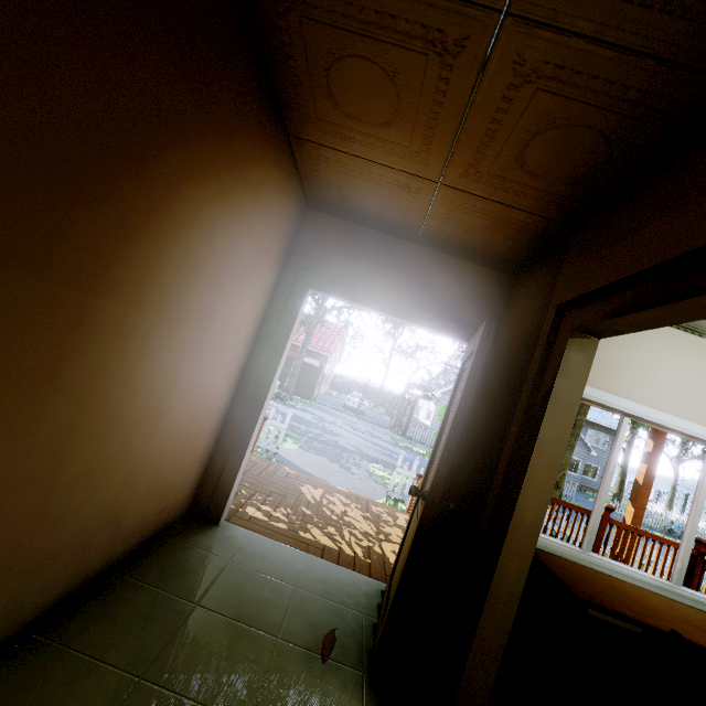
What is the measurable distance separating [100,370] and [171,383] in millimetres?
550

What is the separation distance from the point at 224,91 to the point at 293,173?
1.06 meters

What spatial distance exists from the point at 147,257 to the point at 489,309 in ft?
8.32

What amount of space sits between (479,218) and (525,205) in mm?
347

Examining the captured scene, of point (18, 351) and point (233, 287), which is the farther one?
point (233, 287)

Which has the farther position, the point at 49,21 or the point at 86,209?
the point at 86,209

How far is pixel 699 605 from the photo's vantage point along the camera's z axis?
108 inches

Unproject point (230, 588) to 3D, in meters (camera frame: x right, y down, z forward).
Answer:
(-0.77, 1.48, 2.21)

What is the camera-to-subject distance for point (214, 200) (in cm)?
171

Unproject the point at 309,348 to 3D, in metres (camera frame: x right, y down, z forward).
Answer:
(-3.59, -0.41, 29.09)

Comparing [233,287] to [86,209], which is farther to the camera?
[233,287]

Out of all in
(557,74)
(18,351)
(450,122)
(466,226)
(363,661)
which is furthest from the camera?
(466,226)

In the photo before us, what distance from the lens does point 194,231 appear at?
5.39 feet

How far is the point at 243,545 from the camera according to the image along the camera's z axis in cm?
273

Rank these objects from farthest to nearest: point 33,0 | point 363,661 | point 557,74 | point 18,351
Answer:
point 363,661
point 557,74
point 18,351
point 33,0

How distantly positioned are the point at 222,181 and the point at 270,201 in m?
0.64

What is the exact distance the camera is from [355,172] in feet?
7.79

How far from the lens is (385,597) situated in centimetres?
249

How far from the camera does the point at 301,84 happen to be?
179 centimetres

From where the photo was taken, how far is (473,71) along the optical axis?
1.41 metres

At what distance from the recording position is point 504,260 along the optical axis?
284cm

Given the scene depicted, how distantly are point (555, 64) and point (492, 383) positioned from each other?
6.32 ft

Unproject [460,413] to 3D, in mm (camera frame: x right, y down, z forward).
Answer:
(617, 345, 2025)
